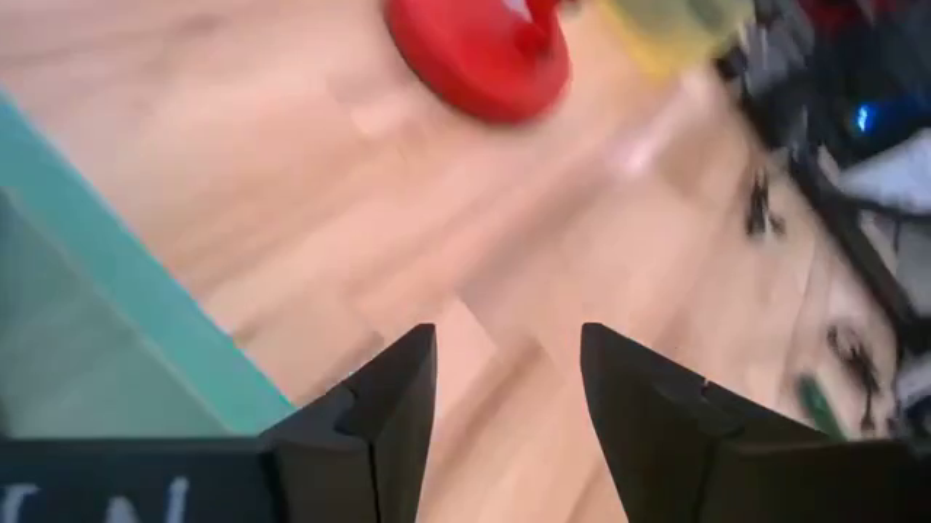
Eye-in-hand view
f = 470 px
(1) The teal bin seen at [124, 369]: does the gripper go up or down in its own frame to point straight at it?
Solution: down
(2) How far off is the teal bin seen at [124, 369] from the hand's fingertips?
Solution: around 6.0 inches
